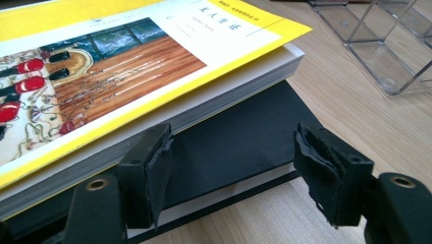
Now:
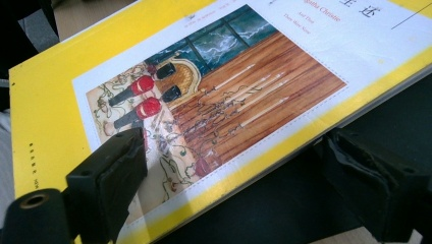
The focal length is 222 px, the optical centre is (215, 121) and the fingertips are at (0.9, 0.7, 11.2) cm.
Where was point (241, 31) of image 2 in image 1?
[139, 34]
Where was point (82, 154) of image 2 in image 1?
out of view
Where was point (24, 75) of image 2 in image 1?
out of view
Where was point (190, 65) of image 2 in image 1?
[85, 54]
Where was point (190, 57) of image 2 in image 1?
[87, 48]
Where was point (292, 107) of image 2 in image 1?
[162, 80]
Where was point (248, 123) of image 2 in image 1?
[122, 92]
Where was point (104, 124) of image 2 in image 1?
out of view
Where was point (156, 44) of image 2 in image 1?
[56, 36]
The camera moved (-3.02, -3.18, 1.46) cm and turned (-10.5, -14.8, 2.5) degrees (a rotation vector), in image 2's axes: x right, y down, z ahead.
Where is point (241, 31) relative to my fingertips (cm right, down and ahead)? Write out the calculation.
In image 1: (139, 34)
Lens distortion: small
Corrected for the turn = (139, 34) rotated by (10.5, 14.8, -2.5) degrees = (191, -8)
Shift in x = 191 - 241 = -50 px
Pixels from centre = 191 - 215 = -24 px
Depth = (focal length × move right - pixels from centre × move ahead) / shift = (222 × (-3.02) - (-24) × 1.46) / (-50) = (-670.44 - (-35.04)) / (-50) = -635.4 / (-50) = 12.7 cm
Right of the camera = (x - centre x) × depth / focal length = (241 - 215) × 12.7 / 222 = 1.5 cm
Down from the camera = (y - centre y) × depth / focal length = (31 - 121) × 12.7 / 222 = -5.1 cm
Offset = (right, down, depth) - fingertips = (1.5, -5.1, 12.7) - (0.9, 0.7, 11.2) = (0.6, -5.8, 1.5) cm
Between the fingers? no
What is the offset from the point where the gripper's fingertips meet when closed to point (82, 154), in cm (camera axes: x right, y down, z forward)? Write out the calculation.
In image 1: out of view, so can't triangulate
Depth ≈ 9.4 cm
Right of the camera = (x - centre x) × depth / focal length = (82 - 215) × 9.4 / 222 = -5.6 cm
Down from the camera = (y - centre y) × depth / focal length = (154 - 121) × 9.4 / 222 = 1.4 cm
Offset = (right, down, depth) - fingertips = (-5.6, 1.4, 9.4) - (0.9, 0.7, 11.2) = (-6.5, 0.7, -1.8) cm
Between the fingers? no
